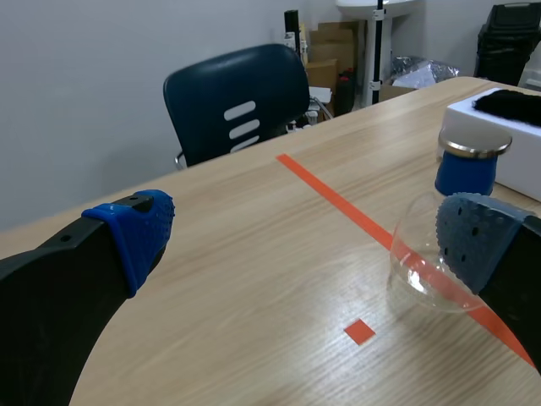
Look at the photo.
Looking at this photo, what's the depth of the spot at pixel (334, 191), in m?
The camera sees the spot at pixel (334, 191) at a depth of 0.463 meters.

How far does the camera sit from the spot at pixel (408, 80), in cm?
The spot at pixel (408, 80) has a depth from the camera of 216.3 centimeters.

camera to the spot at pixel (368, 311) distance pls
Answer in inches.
The depth of the spot at pixel (368, 311) is 12.1 inches.

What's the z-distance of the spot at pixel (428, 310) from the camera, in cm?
In this image, the depth of the spot at pixel (428, 310) is roughly 30.2 centimeters.

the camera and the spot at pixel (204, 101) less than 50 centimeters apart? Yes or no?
no

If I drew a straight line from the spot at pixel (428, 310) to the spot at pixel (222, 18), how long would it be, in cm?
The vector from the spot at pixel (428, 310) to the spot at pixel (222, 18) has a length of 159.6 centimeters.

